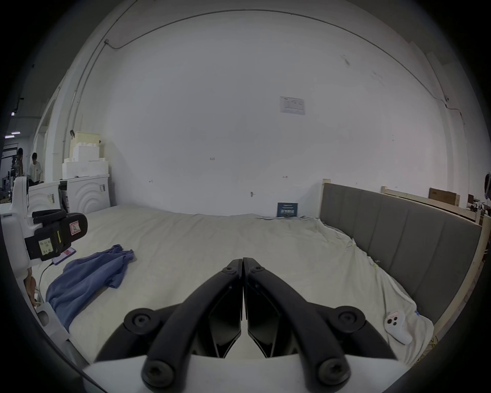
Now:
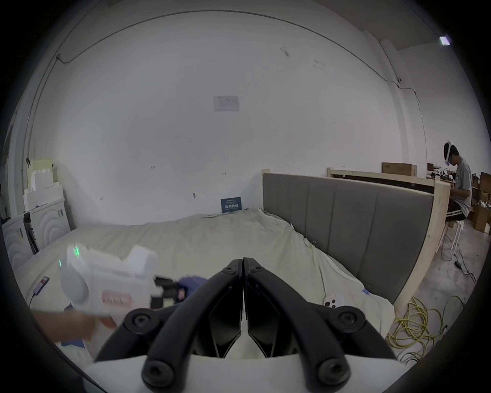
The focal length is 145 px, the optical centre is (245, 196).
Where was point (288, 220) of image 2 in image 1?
[350, 236]
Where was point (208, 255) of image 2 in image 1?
[272, 260]
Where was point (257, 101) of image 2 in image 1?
[323, 108]
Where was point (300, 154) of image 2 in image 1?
[359, 169]
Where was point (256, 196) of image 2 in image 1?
[312, 204]
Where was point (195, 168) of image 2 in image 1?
[256, 167]
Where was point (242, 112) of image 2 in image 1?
[309, 117]
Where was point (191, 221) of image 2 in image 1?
[246, 220]
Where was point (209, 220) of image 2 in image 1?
[265, 221]
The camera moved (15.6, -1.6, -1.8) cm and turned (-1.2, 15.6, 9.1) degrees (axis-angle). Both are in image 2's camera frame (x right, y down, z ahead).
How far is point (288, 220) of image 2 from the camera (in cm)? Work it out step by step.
Same point in image 1: (350, 236)
Lens distortion: too large to triangulate
Depth ≈ 77.8 cm
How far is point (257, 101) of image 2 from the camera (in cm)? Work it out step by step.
Same point in image 1: (323, 108)
Lens distortion: too large to triangulate
Depth ≈ 116.4 cm
